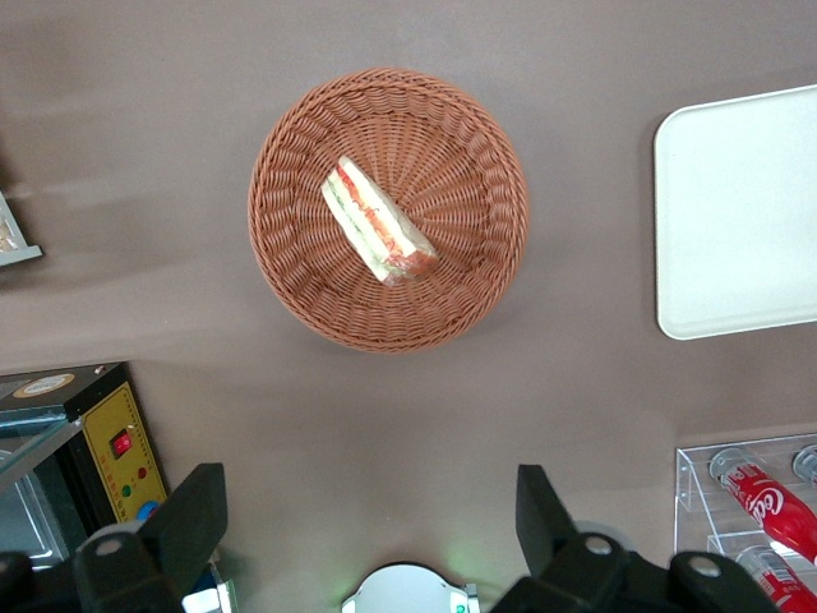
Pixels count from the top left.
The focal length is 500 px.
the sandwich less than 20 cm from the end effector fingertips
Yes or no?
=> no
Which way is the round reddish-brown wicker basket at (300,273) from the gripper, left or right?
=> left
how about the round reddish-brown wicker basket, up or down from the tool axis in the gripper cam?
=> up
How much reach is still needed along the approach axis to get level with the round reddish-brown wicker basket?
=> 41.4 cm
